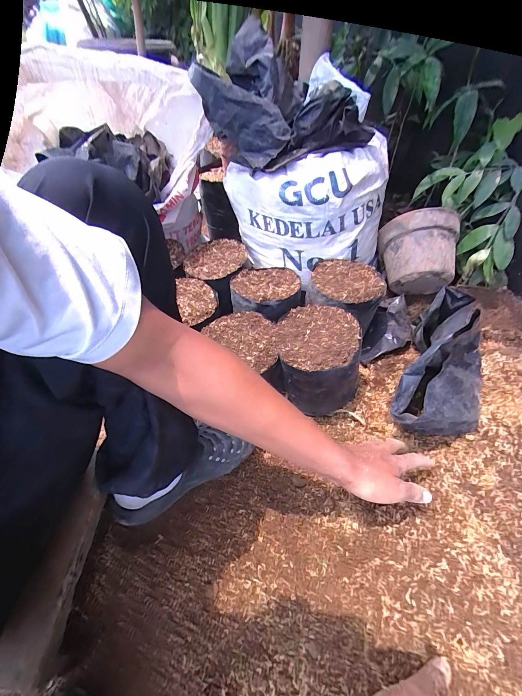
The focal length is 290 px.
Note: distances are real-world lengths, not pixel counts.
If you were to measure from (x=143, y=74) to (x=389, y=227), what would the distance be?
632 millimetres

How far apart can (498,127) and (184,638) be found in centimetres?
116.9

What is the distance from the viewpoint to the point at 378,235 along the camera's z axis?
73.7cm

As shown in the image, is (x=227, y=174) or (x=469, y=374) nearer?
(x=469, y=374)

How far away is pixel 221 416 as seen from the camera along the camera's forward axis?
1.008 feet

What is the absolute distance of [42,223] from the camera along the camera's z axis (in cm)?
19.6

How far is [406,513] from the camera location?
41.3cm

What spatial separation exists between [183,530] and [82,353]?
394 mm

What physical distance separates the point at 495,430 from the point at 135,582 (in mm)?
617

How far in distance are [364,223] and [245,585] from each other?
0.707m

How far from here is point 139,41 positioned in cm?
116.6

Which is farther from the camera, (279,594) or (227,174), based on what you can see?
(227,174)

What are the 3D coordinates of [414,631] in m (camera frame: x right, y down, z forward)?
(0.177, 0.326, 0.337)

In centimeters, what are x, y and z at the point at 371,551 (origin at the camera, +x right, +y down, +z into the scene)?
(15.4, 28.4, 40.9)

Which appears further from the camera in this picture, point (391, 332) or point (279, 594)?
point (391, 332)

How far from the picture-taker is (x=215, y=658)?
39.0cm

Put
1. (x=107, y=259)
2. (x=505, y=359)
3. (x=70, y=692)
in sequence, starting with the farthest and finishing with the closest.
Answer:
(x=505, y=359) > (x=70, y=692) > (x=107, y=259)

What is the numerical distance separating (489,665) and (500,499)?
0.194 m

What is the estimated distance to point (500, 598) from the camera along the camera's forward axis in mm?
327

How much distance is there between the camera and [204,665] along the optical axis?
0.385 metres

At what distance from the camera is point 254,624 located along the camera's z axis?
0.412 metres

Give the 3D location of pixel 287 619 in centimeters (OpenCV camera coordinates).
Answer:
(3.8, 38.3, 41.3)

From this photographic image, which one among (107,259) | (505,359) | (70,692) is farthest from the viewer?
(505,359)
